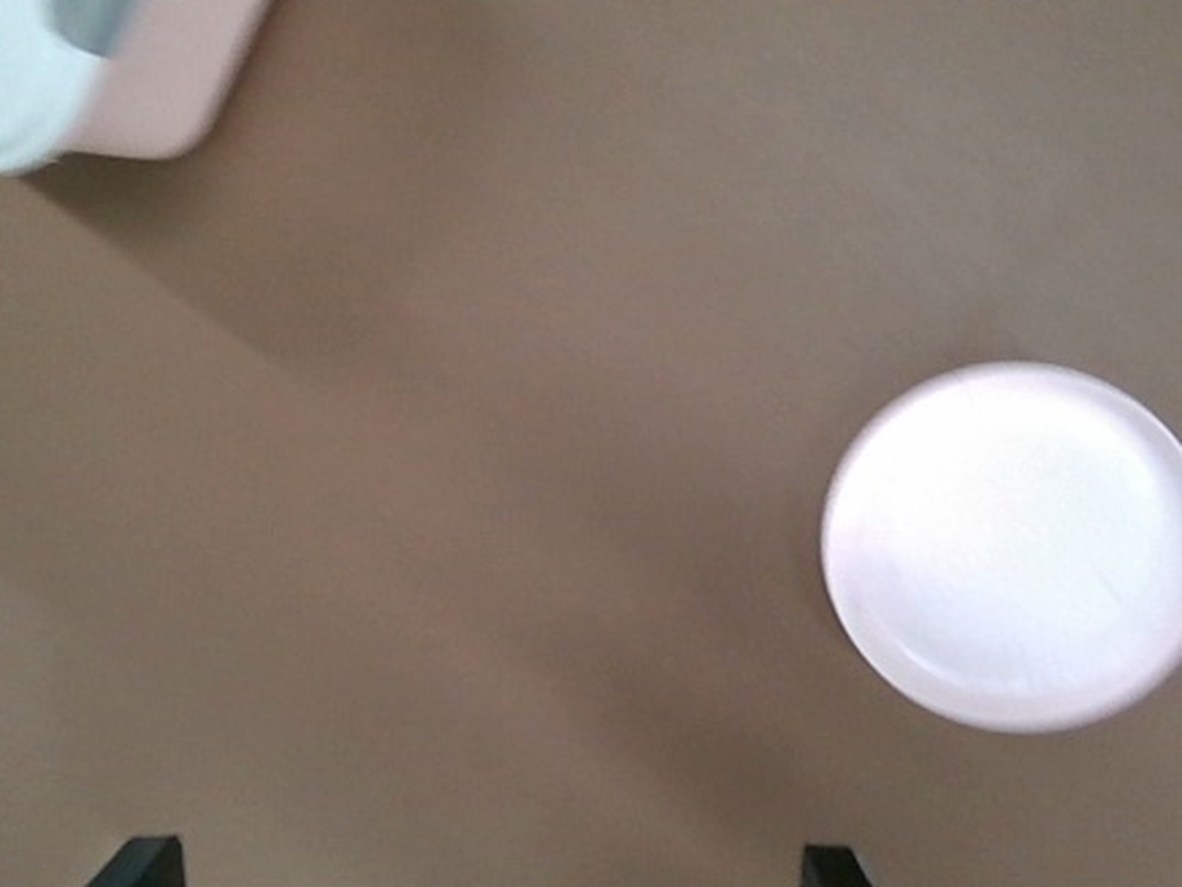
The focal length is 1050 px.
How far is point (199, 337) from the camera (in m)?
0.672
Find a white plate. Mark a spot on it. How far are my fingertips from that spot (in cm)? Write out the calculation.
Where the fingertips would meet: pixel (504, 869), depth ≈ 16.4 cm
White plate: pixel (1020, 530), depth ≈ 53.9 cm
Forward = object depth − fingertip depth = 53.9 − 16.4 = 37.5 cm
Right of the fingertips ≈ 24.1 cm
Down from the fingertips ≈ -3.7 cm
Total distance = √(forward² + right² + down²) = √(37.5² + 24.1² + (-3.7)²) = 44.7 cm
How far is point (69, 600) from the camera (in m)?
0.731
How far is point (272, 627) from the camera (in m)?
0.685
